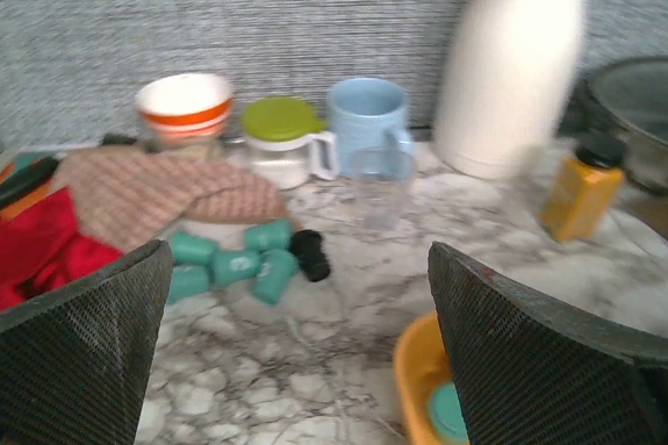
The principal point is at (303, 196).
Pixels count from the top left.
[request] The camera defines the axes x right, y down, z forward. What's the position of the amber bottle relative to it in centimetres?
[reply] [26.1, -1.7, 41.0]
